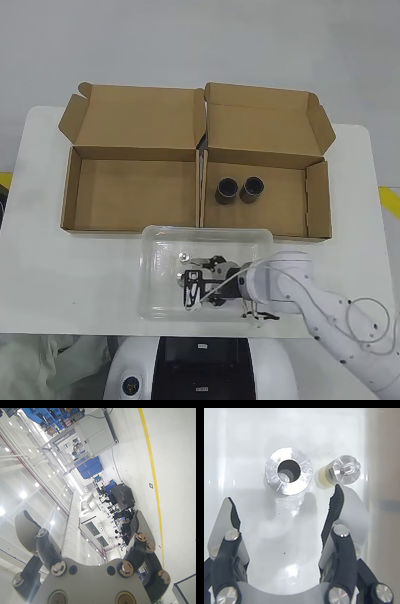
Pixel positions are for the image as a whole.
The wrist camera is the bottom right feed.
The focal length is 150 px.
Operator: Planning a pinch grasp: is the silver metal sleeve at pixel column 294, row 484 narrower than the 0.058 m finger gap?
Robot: yes
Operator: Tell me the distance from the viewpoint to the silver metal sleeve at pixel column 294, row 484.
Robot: 0.118 m
